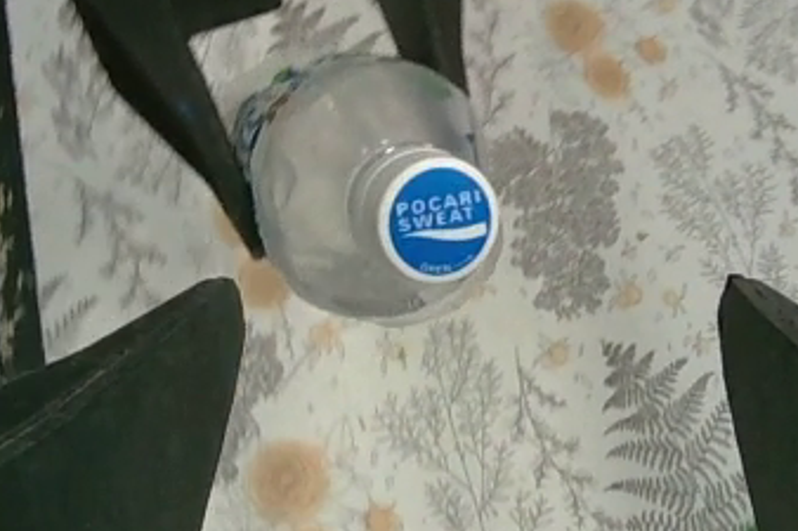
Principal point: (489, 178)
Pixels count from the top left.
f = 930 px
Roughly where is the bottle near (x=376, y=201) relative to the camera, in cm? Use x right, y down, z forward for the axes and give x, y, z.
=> [-2.5, 0.5, 20.9]
